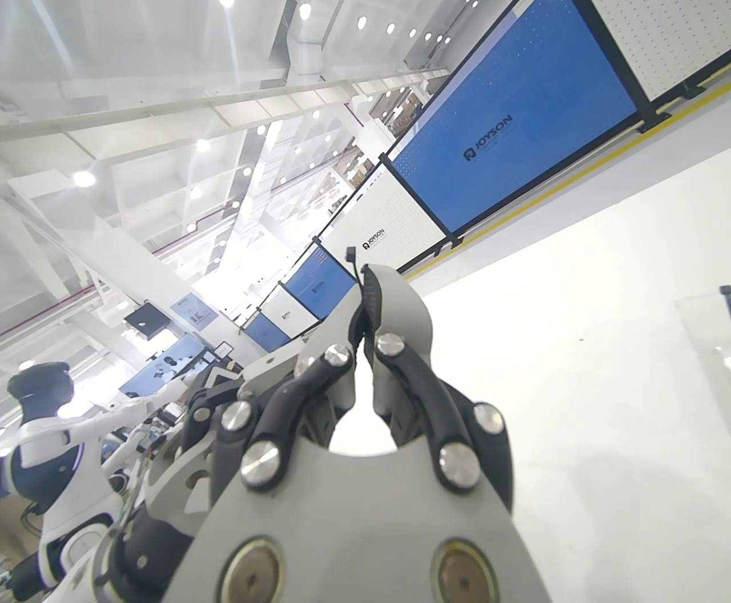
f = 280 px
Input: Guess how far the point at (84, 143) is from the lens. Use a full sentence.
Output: Along the camera's viewing axis, the point at (84, 143) is 180.1 inches out.
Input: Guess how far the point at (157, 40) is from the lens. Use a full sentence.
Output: Along the camera's viewing axis, the point at (157, 40) is 181.7 inches out.
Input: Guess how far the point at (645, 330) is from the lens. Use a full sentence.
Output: Along the camera's viewing axis, the point at (645, 330) is 8.3 inches out.
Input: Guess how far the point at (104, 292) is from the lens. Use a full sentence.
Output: Along the camera's viewing axis, the point at (104, 292) is 257.3 inches out.
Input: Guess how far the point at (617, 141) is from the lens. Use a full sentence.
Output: Along the camera's viewing axis, the point at (617, 141) is 64.4 inches out.
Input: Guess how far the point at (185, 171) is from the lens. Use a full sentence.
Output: Along the camera's viewing axis, the point at (185, 171) is 253.1 inches out.
